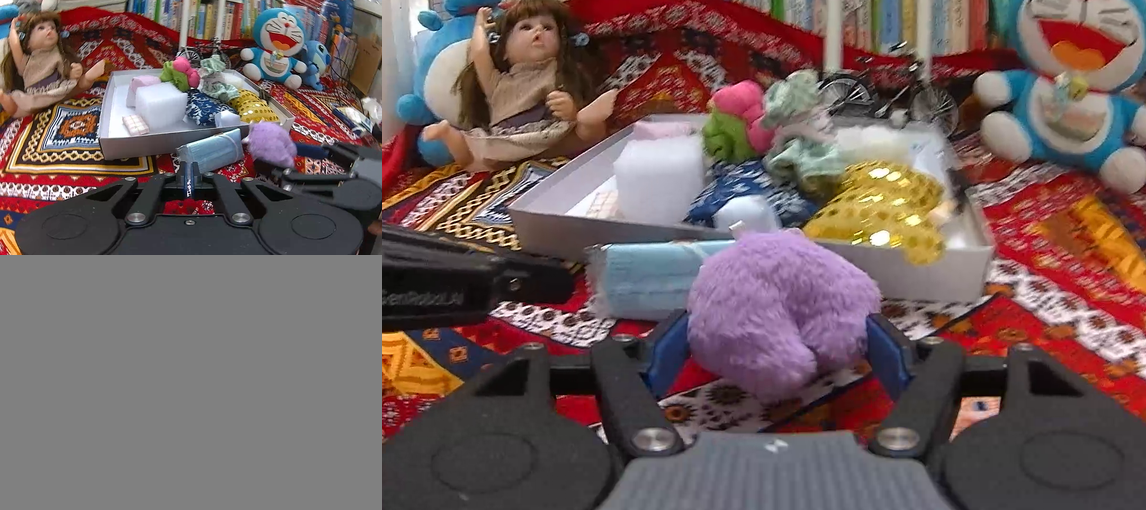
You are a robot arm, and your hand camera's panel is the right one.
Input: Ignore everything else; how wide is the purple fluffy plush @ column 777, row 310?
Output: For the purple fluffy plush @ column 777, row 310, the width is 6.2 centimeters.
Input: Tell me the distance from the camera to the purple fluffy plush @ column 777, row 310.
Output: Measured from the camera, the purple fluffy plush @ column 777, row 310 is 13.4 centimeters away.
